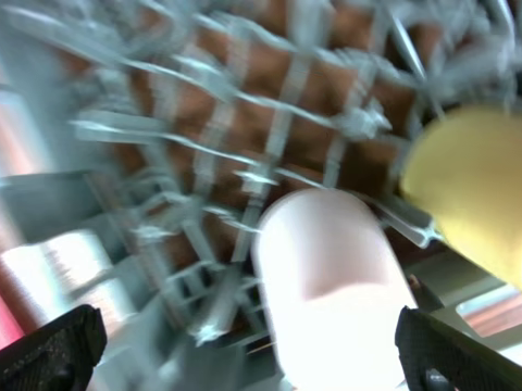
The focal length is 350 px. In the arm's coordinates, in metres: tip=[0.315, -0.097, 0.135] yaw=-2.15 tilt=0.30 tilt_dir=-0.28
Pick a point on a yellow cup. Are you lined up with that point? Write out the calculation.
Yellow cup: pixel (514, 196)
Spot straight below the gripper: (270, 217)
Error right in the picture ≈ 0.093 m
Error up in the picture ≈ 0.030 m
Picture right, in the arm's axes = (cos(yaw), sin(yaw)) = (cos(-2.15), sin(-2.15)) = (-0.547, -0.837)
Picture up, in the arm's axes = (-sin(yaw), cos(yaw)) = (0.837, -0.547)
Move = error right × picture right + error up × picture up = 0.093 × (-0.547, -0.837) + 0.030 × (0.837, -0.547) = (-0.026, -0.094) m
Target = tip + move = (0.315, -0.097) + (-0.026, -0.094) = (0.289, -0.191) m
Distance to move = √((-0.026)² + (-0.094)²) = 0.098 m
Lined up (within 0.02 m)? 0.098 ≥ 0.02, so no
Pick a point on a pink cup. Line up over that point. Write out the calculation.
Pink cup: pixel (330, 284)
Spot straight below the gripper: (270, 217)
Error right in the picture ≈ 0.027 m
Error up in the picture ≈ -0.005 m
Picture right, in the arm's axes = (cos(yaw), sin(yaw)) = (cos(-2.15), sin(-2.15)) = (-0.547, -0.837)
Picture up, in the arm's axes = (-sin(yaw), cos(yaw)) = (0.837, -0.547)
Move = error right × picture right + error up × picture up = 0.027 × (-0.547, -0.837) + (-0.005) × (0.837, -0.547) = (-0.019, -0.020) m
Target = tip + move = (0.315, -0.097) + (-0.019, -0.020) = (0.296, -0.117) m
Distance to move = √((-0.019)² + (-0.020)²) = 0.028 m
Already lined up (within 0.02 m)? 0.028 ≥ 0.02, so no
